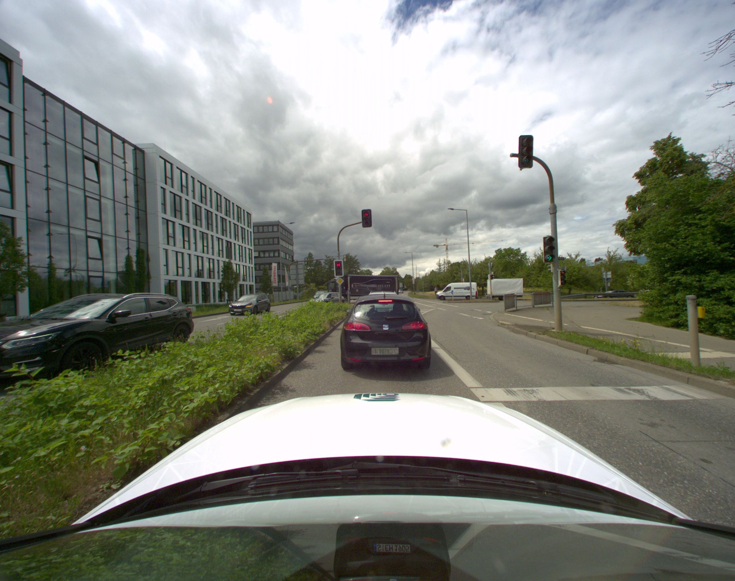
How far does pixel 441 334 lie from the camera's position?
9.48m

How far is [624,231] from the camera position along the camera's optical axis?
64.7ft

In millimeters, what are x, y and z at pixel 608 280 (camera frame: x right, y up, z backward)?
(34990, 1149, -40814)

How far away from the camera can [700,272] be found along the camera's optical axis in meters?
9.51

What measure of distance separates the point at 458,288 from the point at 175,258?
121 ft

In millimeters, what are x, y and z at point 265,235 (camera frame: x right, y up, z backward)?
(-28570, 13909, -73212)

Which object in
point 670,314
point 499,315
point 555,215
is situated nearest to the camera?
point 555,215

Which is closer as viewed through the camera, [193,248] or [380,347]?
[380,347]

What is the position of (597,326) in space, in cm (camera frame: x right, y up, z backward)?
(848, -138, -1035)

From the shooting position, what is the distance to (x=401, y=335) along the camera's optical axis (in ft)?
16.0

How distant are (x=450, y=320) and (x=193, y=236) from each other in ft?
125

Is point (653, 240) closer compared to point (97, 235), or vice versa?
point (653, 240)

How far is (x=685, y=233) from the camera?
9.19m

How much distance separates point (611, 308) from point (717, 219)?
10321 millimetres

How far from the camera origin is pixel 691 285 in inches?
360

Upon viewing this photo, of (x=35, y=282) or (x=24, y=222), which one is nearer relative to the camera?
(x=35, y=282)

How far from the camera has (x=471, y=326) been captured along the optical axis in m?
11.1

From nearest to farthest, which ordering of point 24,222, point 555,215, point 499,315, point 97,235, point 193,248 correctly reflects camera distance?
point 555,215, point 499,315, point 24,222, point 97,235, point 193,248

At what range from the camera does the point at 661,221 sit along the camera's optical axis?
9.98 meters

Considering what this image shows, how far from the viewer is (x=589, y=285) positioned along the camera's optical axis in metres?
40.1

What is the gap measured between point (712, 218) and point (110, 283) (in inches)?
1571

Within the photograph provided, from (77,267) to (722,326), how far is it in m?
43.2

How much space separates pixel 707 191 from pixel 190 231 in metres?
44.6
